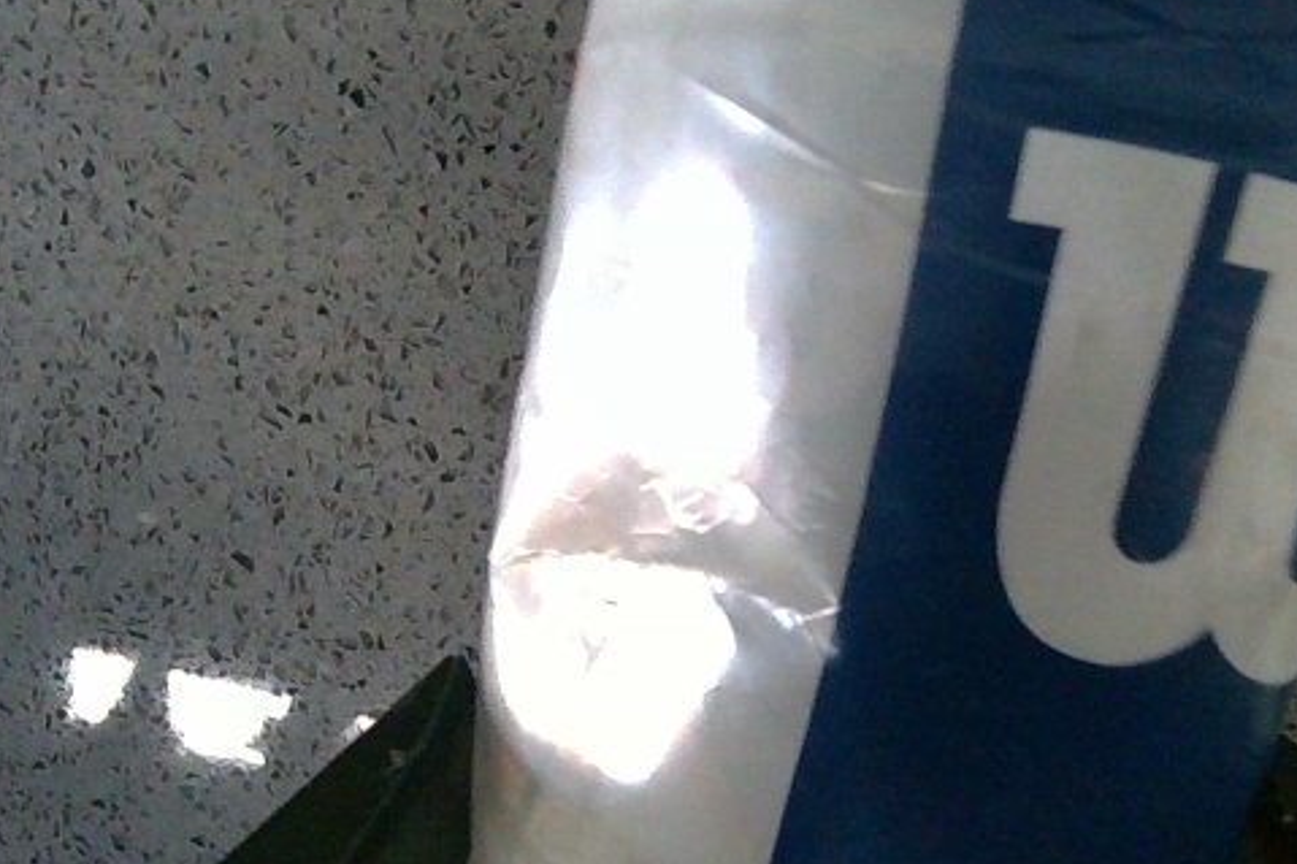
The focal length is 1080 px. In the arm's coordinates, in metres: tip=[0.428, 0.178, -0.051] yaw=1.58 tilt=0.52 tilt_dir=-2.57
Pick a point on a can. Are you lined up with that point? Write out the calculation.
Can: pixel (1024, 131)
Going straight down, the gripper lands at: (789, 696)
Error right in the image: about 0.018 m
Error up in the image: about 0.046 m
Image right, in the arm's axes = (cos(yaw), sin(yaw)) = (cos(1.58), sin(1.58)) = (-0.009, 1.000)
Image up, in the arm's axes = (-sin(yaw), cos(yaw)) = (-1.000, -0.009)
Move = error right * image right + error up * image up = 0.018 * (-0.009, 1.000) + 0.046 * (-1.000, -0.009) = (-0.046, 0.018) m
New position = tip + move = (0.428, 0.178) + (-0.046, 0.018) = (0.382, 0.196) m
Length of the move = sqrt((-0.046)^2 + 0.018^2) = 0.049 m
Lined up (within 0.02 m)? 0.049 >= 0.02, so no
